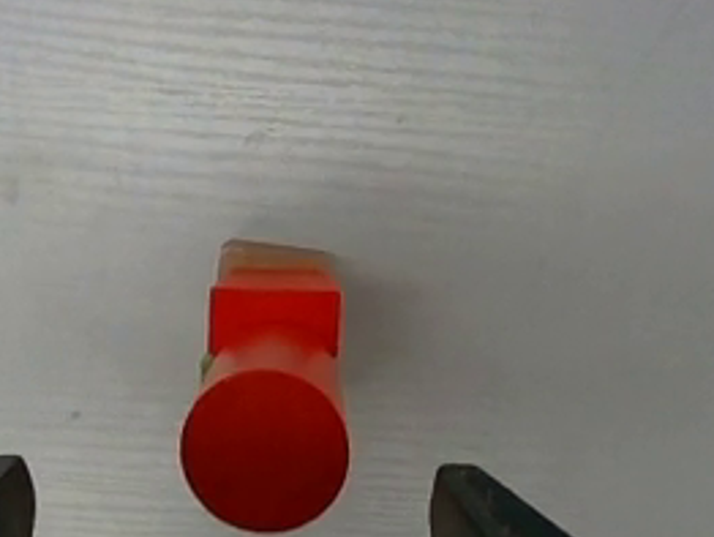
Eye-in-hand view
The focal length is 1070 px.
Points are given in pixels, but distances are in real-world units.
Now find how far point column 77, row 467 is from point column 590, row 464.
0.132 m
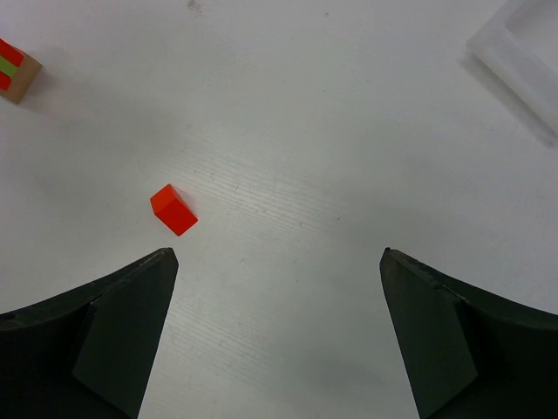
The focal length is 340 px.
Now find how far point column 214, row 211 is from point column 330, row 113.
0.149 m
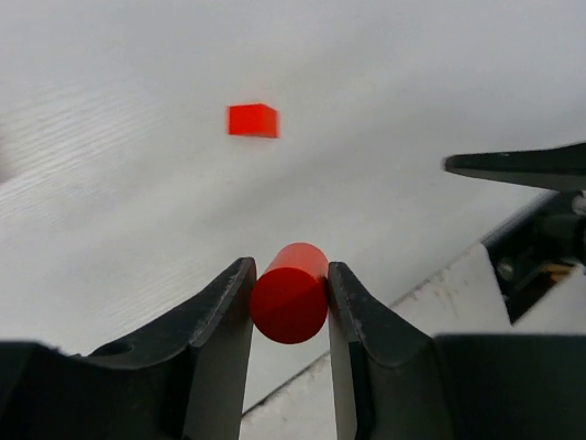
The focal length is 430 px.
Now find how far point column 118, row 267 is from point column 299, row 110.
0.211 m
